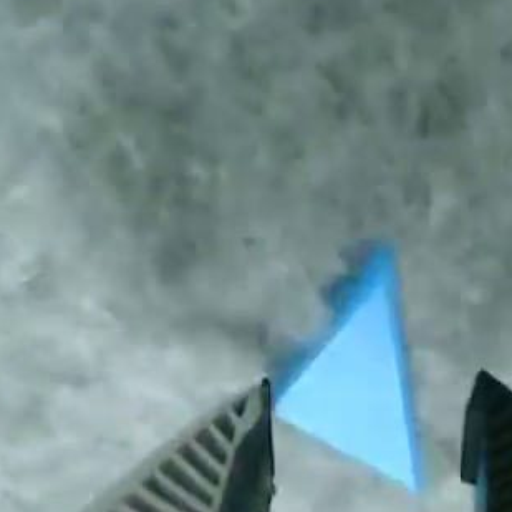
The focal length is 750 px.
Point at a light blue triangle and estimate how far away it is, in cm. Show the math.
Position in the image: (357, 376)
Endpoints: (272, 383), (410, 364)
Apparent span = √((410 − 272)² + (383 − 364)²) = 139 px
Physical span ≈ 2.4 cm
Distance from the camera = focal length × physical span / apparent span = 750 × 2.4 / 139 = 12.9 cm
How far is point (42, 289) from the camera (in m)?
0.118
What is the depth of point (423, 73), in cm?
10.6
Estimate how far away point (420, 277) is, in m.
0.122
